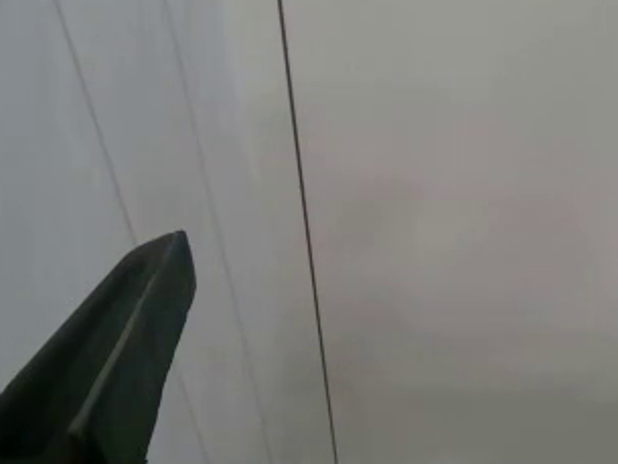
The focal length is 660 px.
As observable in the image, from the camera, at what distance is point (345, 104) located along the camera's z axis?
1.465 feet

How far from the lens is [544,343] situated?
0.562 meters

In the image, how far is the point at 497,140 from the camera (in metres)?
0.445

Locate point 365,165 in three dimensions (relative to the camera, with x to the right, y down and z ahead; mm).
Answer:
(43, -47, 474)

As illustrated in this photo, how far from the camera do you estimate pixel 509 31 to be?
1.308 ft

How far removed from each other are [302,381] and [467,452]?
20.3 cm

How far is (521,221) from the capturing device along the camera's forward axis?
484 mm

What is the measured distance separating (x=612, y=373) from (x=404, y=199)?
0.277 m

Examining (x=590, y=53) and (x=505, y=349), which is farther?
(x=505, y=349)

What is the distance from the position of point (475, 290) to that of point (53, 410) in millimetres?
482

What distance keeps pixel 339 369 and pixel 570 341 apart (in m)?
0.215

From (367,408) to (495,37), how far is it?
388 mm

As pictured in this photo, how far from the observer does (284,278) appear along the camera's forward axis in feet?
1.823

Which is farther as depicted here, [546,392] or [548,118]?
[546,392]

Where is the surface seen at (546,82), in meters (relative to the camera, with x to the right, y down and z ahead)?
(0.153, -0.096, 0.414)

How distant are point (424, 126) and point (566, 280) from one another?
18.3cm

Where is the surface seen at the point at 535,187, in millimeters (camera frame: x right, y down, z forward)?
(165, -32, 462)

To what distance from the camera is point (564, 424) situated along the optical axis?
24.78 inches

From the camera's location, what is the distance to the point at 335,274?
0.545 metres

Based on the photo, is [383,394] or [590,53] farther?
[383,394]

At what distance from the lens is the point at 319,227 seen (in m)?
0.517
